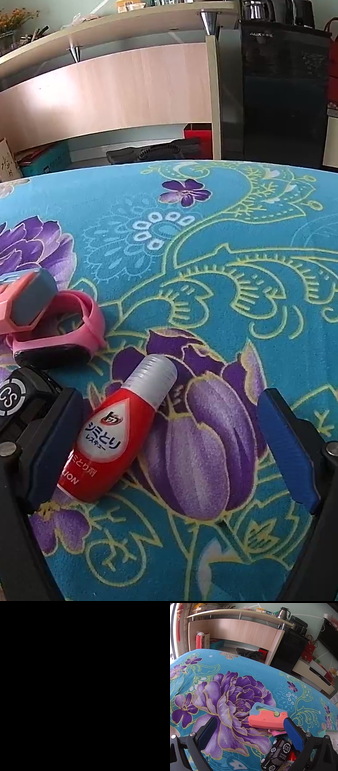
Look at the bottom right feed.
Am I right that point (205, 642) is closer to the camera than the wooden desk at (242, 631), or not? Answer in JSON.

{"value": true}

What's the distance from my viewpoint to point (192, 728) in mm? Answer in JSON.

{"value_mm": 94}

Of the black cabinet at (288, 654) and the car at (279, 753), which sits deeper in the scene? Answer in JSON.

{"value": "black cabinet"}

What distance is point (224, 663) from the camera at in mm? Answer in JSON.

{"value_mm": 240}

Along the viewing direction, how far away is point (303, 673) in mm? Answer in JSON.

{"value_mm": 1147}

